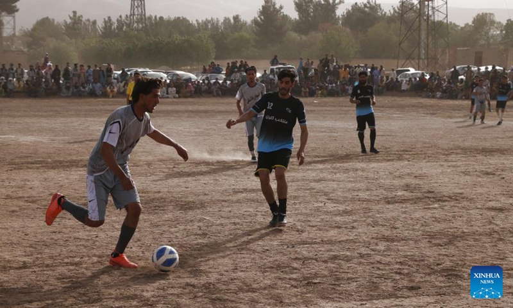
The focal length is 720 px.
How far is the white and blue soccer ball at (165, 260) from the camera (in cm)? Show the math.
Edge pixels: (151, 258), (179, 258)
Real size ≈ 26.8 cm
Apparent size = 179 - 151 = 28 px
Depth = focal length × real size / apparent size = 720 × 26.8 / 28 = 689.1 cm
